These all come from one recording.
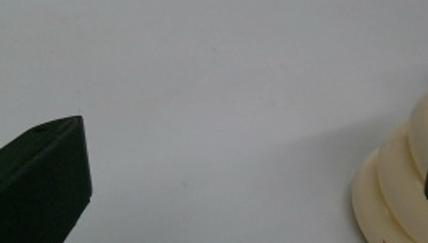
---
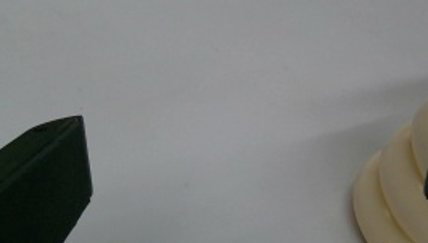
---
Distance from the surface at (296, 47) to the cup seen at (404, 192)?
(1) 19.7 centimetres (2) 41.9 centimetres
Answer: (1) 19.7 centimetres
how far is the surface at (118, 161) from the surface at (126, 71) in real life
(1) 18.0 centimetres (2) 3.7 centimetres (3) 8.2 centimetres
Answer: (3) 8.2 centimetres
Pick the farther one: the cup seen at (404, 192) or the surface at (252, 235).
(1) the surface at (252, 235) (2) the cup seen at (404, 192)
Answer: (1) the surface at (252, 235)
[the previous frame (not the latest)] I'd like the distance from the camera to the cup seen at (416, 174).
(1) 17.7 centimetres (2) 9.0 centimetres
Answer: (1) 17.7 centimetres
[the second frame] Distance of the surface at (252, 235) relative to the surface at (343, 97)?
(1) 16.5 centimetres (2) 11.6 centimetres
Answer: (1) 16.5 centimetres
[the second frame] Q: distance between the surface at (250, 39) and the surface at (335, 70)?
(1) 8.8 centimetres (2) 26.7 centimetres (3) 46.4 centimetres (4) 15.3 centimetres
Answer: (1) 8.8 centimetres
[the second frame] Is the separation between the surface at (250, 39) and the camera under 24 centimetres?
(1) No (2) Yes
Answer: (1) No
